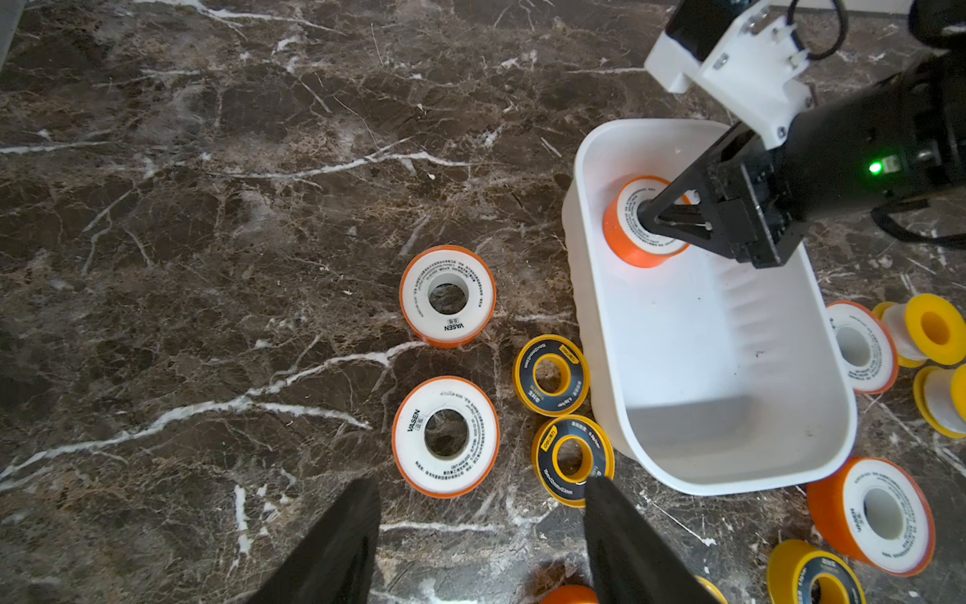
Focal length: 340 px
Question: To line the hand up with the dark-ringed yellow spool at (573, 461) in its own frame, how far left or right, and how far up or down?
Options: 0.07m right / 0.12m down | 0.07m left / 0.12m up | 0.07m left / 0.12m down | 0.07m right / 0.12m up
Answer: 0.07m right / 0.12m down

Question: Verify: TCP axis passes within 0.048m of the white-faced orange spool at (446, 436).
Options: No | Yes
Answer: No

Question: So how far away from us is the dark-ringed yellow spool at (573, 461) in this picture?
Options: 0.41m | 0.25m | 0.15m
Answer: 0.25m

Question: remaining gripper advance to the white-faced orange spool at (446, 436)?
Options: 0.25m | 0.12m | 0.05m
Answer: 0.12m

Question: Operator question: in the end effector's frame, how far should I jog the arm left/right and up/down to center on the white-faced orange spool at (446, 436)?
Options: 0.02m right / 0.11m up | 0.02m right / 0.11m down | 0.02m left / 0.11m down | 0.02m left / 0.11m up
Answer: 0.02m left / 0.11m down

